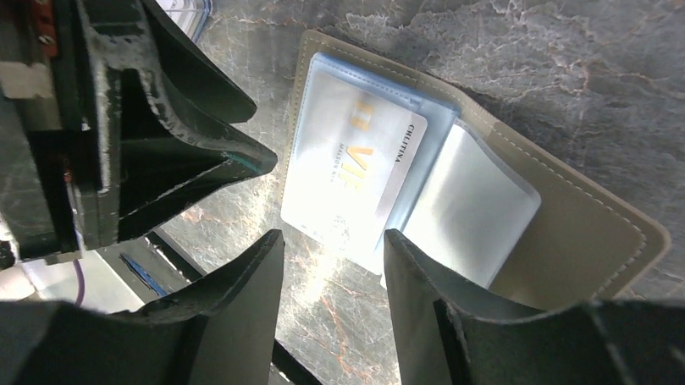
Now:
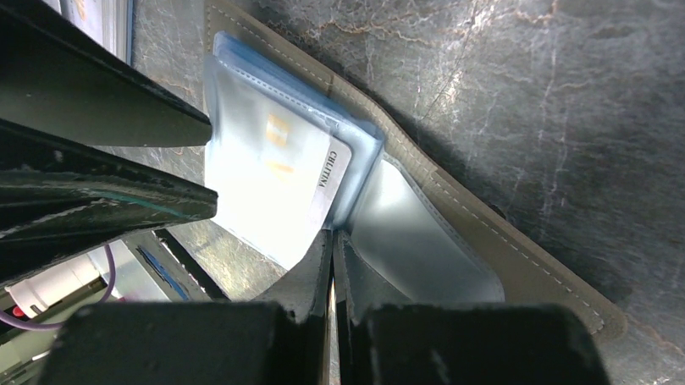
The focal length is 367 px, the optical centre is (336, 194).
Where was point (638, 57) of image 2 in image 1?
[631, 120]
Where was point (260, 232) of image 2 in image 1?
[317, 231]
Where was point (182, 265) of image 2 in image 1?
[179, 271]
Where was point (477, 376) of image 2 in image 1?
on the gripper
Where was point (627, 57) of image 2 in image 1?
[625, 119]
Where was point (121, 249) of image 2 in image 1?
[89, 258]
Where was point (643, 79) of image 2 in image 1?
[633, 133]
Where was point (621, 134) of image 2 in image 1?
[618, 163]
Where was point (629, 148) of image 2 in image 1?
[622, 172]
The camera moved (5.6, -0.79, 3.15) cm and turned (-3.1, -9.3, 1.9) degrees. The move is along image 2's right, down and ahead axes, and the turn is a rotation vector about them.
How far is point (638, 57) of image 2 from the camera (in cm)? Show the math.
In image 1: (631, 120)
Lens distortion: small
With the camera's turn undone = (631, 120) rotated by (3.1, 9.3, -1.9) degrees = (747, 72)
Parallax in x = 747 - 638 = 109 px
Pixels from centre = 747 - 336 = 411 px
Depth = (focal length · move right - pixels from centre · move ahead) / parallax = (367 · 5.6 - 411 · 3.15) / 109 = (2055.2 - 1294.65) / 109 = 760.55 / 109 = 7.0 cm
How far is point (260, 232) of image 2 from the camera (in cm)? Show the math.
In image 1: (317, 231)
Lens distortion: small
With the camera's turn undone = (317, 231) rotated by (3.1, 9.3, -1.9) degrees = (378, 211)
Parallax in x = 378 - 260 = 118 px
Pixels from centre = 378 - 336 = 42 px
Depth = (focal length · move right - pixels from centre · move ahead) / parallax = (367 · 5.6 - 42 · 3.15) / 118 = (2055.2 - 132.3) / 118 = 1922.9 / 118 = 16.3 cm
